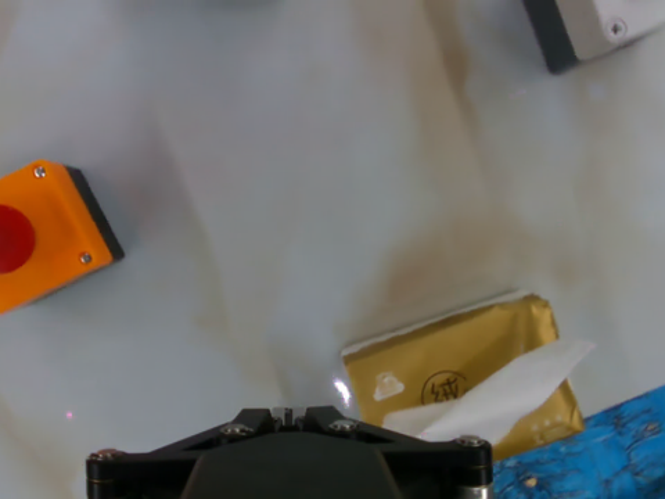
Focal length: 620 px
the surface at (241, 246) depth estimate	44.2 centimeters
depth to the surface at (344, 287)	44.8 centimeters
the surface at (588, 397) depth from viewpoint	46.3 centimeters
distance camera to the surface at (143, 125)	43.4 centimeters
